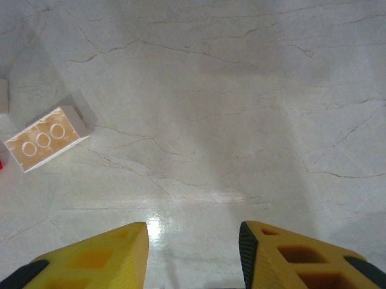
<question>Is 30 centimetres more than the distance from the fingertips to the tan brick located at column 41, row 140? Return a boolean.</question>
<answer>True</answer>
